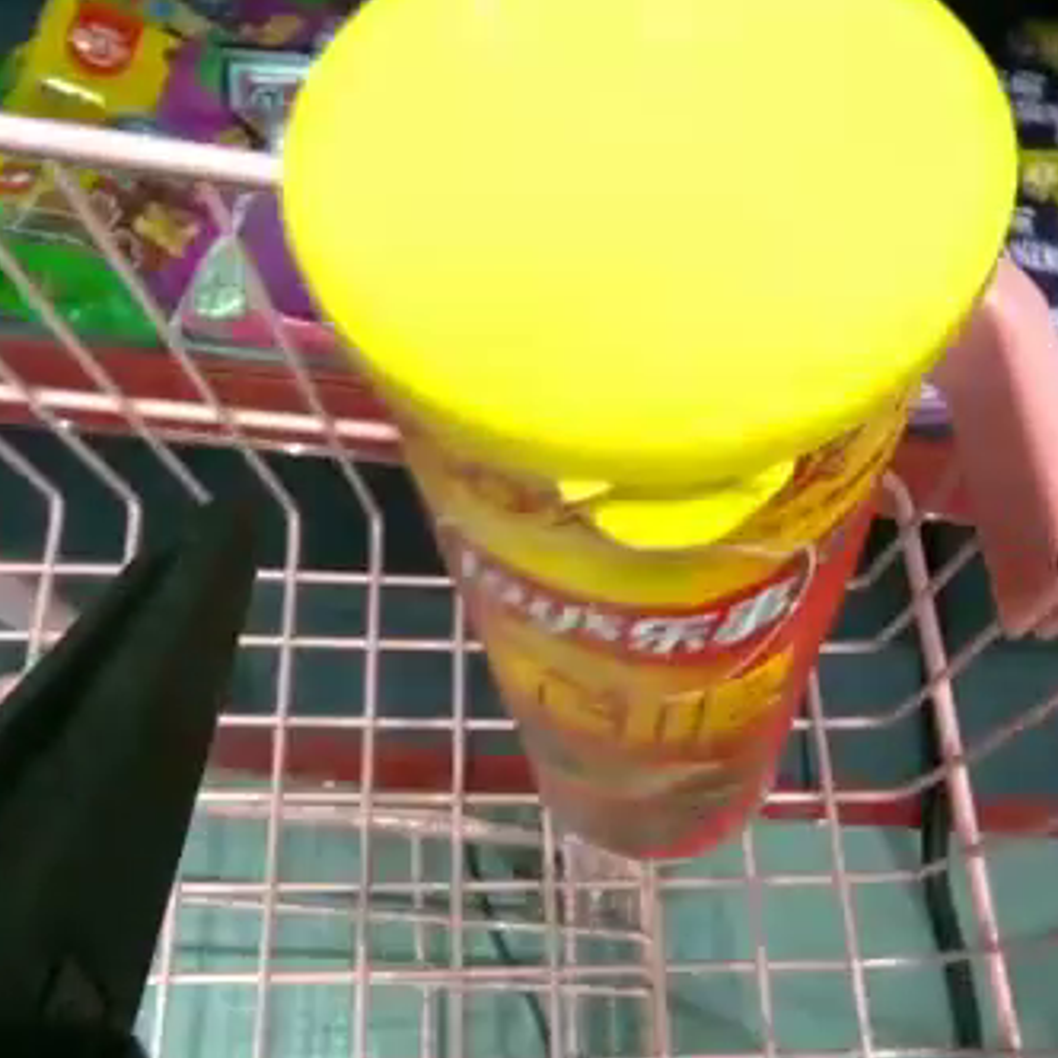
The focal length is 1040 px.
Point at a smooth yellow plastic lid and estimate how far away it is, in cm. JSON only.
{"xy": [648, 195], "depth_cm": 9.8}
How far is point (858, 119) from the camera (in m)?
0.098
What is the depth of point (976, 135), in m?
0.098
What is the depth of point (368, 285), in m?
0.097
